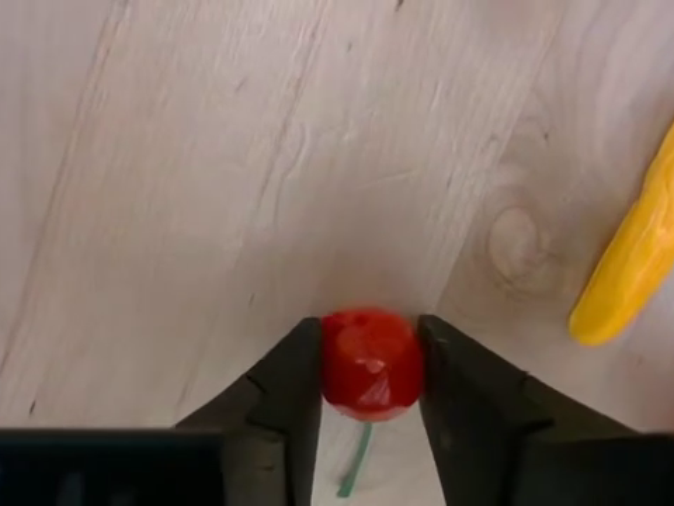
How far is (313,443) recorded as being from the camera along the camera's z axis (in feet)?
0.269

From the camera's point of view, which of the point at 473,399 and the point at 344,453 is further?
the point at 344,453

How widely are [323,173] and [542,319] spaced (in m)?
0.058

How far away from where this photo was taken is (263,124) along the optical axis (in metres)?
0.096

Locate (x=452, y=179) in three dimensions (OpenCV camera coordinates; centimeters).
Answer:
(2.4, -1.6, 9.8)

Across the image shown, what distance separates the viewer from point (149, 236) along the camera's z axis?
0.322ft

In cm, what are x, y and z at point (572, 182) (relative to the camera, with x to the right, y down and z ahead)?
(5.0, -1.5, 9.9)

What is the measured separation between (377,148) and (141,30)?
5.5cm

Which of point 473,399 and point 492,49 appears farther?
point 492,49

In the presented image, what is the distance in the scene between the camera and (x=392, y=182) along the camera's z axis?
0.321 feet

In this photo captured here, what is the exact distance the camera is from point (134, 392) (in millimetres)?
102

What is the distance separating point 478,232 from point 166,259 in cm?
6.8

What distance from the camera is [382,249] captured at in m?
0.100

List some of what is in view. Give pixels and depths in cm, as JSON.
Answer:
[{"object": "small red fruit", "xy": [369, 361], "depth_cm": 8.7}]

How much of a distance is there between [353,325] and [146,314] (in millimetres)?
47

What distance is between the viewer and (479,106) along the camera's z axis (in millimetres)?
96

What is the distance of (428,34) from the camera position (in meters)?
0.094
